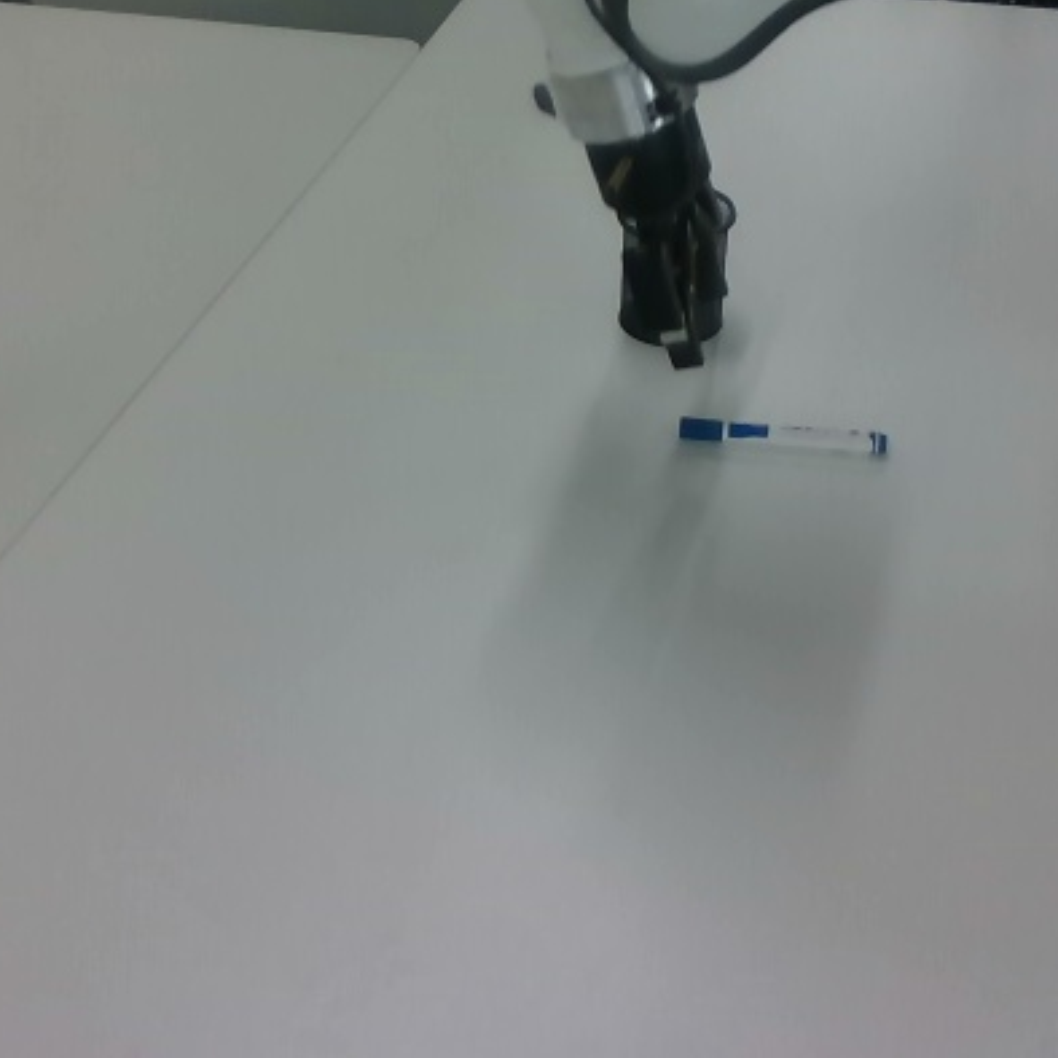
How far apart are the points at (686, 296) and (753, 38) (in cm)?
22.9
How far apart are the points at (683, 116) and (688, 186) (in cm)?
4.5
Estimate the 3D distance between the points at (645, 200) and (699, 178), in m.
0.038
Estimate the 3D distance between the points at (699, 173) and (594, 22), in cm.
12.8
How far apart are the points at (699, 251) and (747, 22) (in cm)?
29.6
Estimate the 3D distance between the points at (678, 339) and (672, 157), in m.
0.123
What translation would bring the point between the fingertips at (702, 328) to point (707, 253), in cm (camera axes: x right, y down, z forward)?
0.7, -5.4, 1.4
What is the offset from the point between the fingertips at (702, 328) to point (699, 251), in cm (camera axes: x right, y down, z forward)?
0.1, -5.6, 1.6
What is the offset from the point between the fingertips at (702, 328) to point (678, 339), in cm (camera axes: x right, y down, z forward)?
-2.7, 1.0, -5.5
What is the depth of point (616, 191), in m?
1.069
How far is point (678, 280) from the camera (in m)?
1.081
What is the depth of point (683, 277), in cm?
108.0
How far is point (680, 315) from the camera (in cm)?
106.4
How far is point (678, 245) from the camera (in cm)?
108.3
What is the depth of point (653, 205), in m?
1.062
